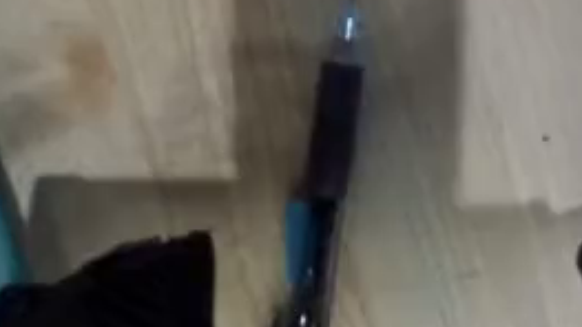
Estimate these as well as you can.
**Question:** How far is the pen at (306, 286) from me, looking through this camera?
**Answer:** 0.218 m.

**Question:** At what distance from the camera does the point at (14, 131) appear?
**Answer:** 0.207 m.

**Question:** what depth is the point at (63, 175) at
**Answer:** 0.211 m.

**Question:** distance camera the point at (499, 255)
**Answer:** 0.227 m.

